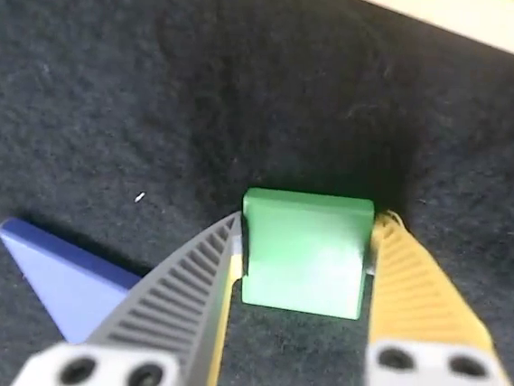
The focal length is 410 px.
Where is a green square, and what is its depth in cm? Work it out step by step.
Pixel: (307, 258)
Endpoints: (247, 245), (364, 260)
Size in the image = sqrt((364 - 247)^2 + (260 - 245)^2) = 118 px
True size ≈ 3.6 cm
Depth = focal length * true size / size in the image = 410 * 3.6 / 118 = 12.5 cm
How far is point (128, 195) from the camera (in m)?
0.140
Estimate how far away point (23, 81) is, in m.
0.124
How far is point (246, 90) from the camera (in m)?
0.114
